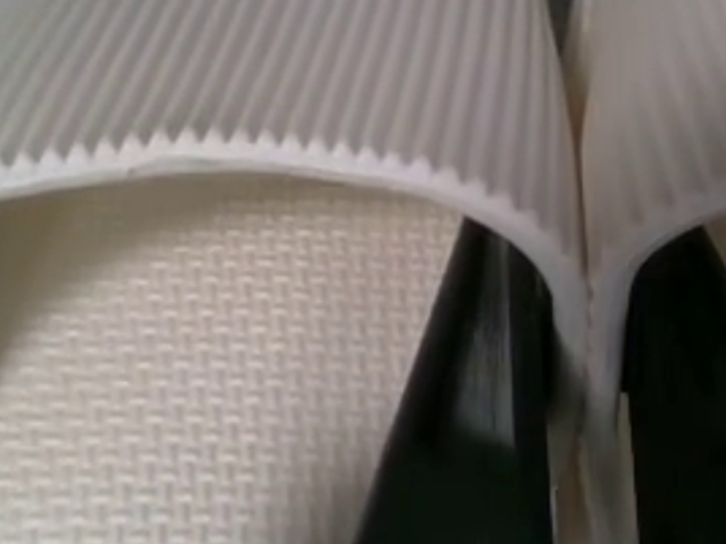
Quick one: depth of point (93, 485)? 13.6 centimeters
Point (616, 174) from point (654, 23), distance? 3.4 centimeters
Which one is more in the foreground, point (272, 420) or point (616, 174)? point (616, 174)
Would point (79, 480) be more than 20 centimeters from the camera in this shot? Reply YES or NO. NO
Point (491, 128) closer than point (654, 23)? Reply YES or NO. YES
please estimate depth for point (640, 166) 9.8 centimeters
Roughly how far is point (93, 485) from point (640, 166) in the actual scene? 9.0 centimeters
